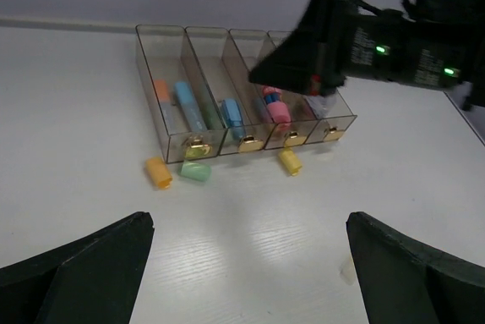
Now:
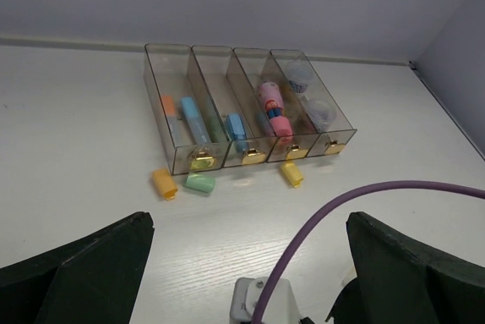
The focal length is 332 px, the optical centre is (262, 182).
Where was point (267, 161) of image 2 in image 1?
[264, 148]
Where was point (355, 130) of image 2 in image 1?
[355, 116]
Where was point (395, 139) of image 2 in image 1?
[395, 124]
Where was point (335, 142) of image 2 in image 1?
[335, 128]
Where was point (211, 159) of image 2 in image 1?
[207, 147]
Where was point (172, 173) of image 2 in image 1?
[166, 162]
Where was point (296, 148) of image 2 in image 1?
[294, 135]
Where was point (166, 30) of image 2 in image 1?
[159, 11]
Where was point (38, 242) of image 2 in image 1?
[27, 234]
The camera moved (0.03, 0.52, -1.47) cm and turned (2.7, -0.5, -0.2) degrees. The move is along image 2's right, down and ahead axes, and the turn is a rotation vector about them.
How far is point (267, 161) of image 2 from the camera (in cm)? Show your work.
Match in image 1: (264, 148)
Lens distortion: small
With the camera's turn undone = (264, 148) rotated by (-2.7, 0.5, 0.2) degrees = (267, 164)
Parallax in y = 164 − 161 = 3 px, too small to triangulate
Depth ≈ 53.9 cm
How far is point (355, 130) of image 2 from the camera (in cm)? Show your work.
Match in image 1: (355, 116)
Lens distortion: small
With the camera's turn undone = (355, 116) rotated by (-2.7, 0.5, 0.2) degrees = (358, 132)
Parallax in x = 358 − 355 = 3 px, too small to triangulate
Depth ≈ 56.7 cm
